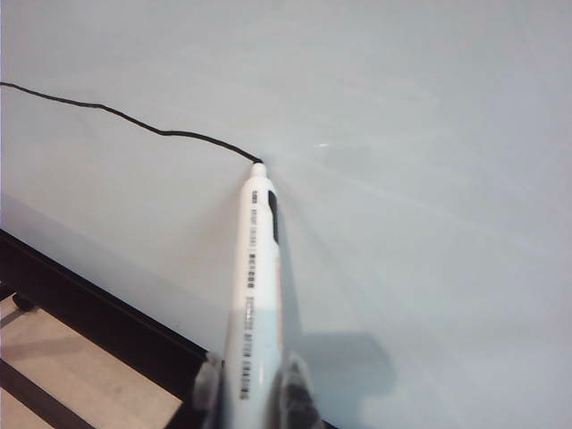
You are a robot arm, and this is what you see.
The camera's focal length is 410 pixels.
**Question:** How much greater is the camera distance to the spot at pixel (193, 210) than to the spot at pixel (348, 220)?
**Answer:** 4.4 cm

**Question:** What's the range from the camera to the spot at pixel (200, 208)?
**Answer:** 21.2 cm

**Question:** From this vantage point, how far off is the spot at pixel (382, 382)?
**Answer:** 20.4 cm

